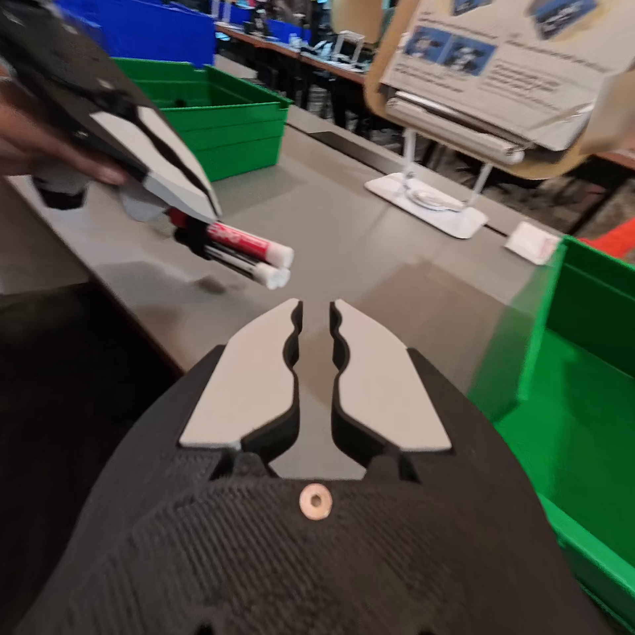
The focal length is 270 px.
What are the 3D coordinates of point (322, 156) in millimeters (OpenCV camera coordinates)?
(12, -364, 603)

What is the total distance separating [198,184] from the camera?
0.23 m

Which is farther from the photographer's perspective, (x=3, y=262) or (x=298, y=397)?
(x=3, y=262)

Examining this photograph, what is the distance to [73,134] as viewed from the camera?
0.16 metres

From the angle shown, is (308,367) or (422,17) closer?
(308,367)

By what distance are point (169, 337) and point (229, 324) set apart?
0.167ft

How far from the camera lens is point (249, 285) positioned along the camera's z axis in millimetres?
293

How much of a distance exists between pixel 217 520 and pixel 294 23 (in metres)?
3.14

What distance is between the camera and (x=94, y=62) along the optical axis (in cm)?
18.4

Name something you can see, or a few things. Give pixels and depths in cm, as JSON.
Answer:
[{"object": "white stand", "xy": [426, 206], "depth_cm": 52.0}, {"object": "paper", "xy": [531, 242], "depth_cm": 52.4}]

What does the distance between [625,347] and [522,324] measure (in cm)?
21.5

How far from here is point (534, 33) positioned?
0.34 metres

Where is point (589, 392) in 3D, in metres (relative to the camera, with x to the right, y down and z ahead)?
(0.297, 0.081, 0.290)

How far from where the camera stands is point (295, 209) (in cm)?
42.2

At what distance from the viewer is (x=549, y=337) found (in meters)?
0.34

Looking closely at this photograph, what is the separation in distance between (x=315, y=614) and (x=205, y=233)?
251 mm

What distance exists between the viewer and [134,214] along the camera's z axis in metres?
0.22

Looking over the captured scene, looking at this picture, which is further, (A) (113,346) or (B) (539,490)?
(A) (113,346)
